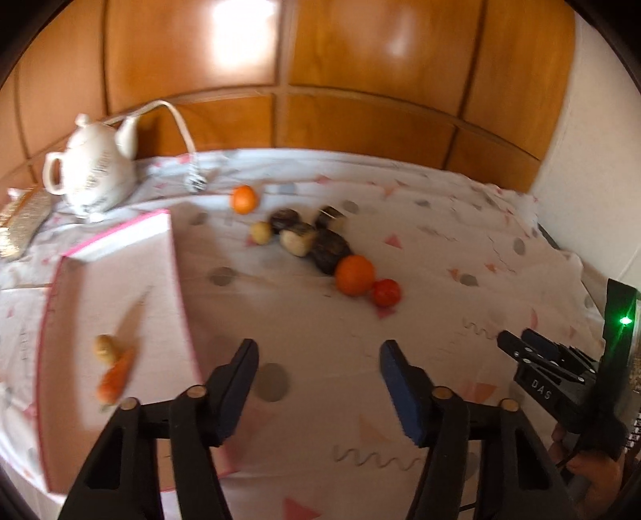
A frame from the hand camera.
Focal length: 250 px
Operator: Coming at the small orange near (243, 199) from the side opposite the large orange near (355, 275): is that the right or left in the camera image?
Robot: left
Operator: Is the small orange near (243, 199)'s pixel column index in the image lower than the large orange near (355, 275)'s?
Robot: yes
